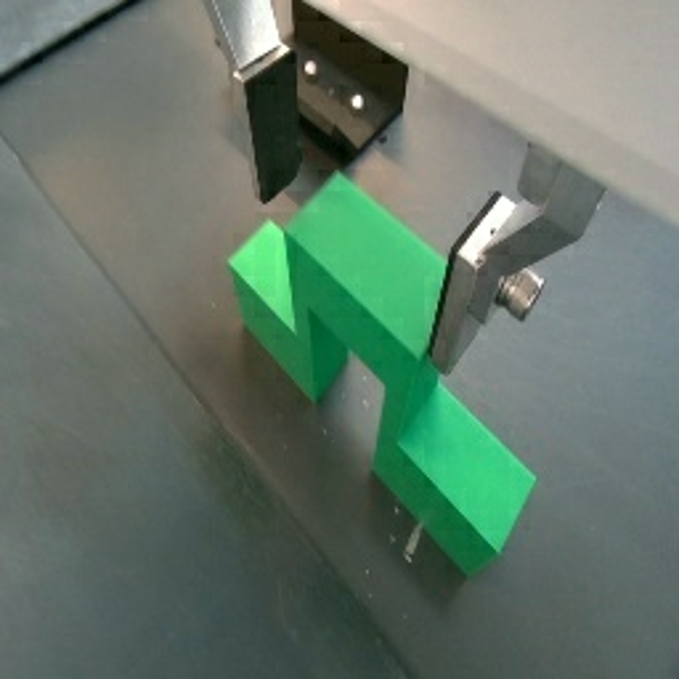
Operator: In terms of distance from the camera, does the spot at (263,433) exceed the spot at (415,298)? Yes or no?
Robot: Yes
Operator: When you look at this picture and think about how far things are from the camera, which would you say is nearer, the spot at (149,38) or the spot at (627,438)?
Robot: spot at (627,438)
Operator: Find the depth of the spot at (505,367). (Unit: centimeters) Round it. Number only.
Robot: 24
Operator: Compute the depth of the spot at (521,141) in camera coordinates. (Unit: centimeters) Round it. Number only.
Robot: 32
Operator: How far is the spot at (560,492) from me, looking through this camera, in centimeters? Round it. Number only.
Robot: 21
